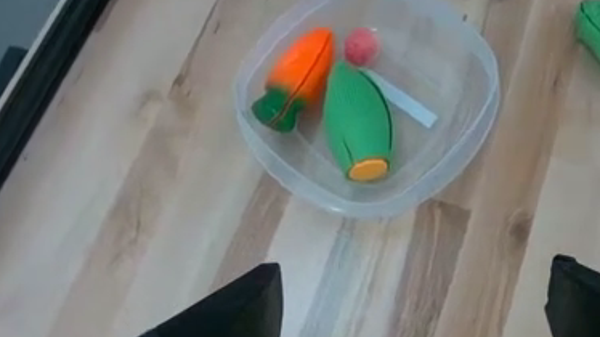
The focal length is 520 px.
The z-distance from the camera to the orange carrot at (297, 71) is 0.389 m.
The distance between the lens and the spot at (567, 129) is 0.376 m.
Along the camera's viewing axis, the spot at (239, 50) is 0.454 m out.
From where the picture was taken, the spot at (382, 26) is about 0.433 m away.
